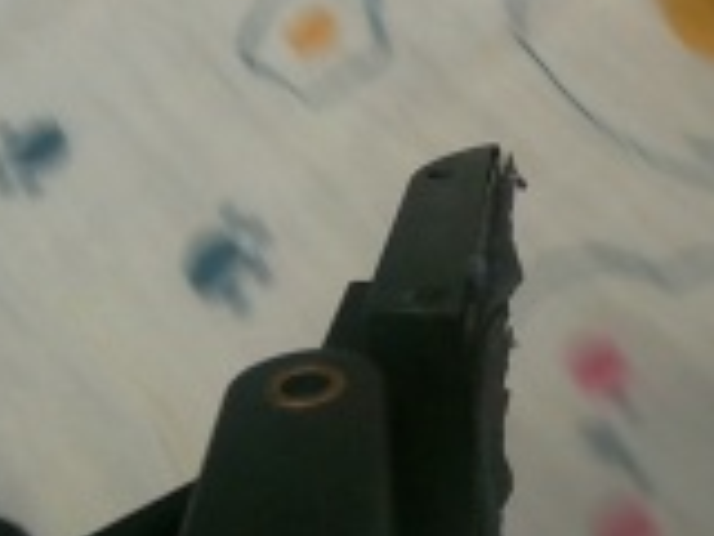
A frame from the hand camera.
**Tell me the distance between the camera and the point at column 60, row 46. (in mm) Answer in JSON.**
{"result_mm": 203}

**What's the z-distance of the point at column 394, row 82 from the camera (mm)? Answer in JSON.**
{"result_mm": 176}

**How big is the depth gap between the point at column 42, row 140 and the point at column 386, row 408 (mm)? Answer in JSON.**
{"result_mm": 124}

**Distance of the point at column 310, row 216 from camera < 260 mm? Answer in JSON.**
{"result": true}

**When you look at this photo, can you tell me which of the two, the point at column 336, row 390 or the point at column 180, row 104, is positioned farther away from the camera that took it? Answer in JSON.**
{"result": "point at column 180, row 104"}

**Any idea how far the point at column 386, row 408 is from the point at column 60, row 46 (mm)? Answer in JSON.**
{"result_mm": 155}

